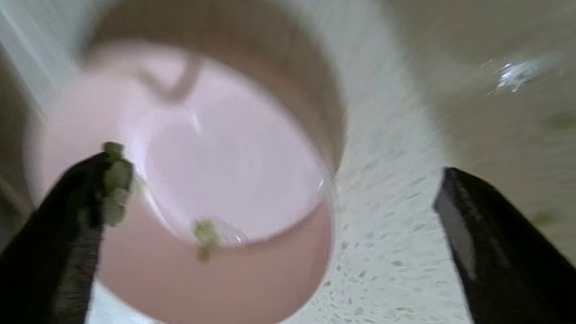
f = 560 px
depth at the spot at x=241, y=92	8.8 in
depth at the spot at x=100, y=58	9.1 in
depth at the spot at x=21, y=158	10.8 in
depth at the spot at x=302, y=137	8.6 in
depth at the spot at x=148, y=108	9.4 in
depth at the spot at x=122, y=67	9.1 in
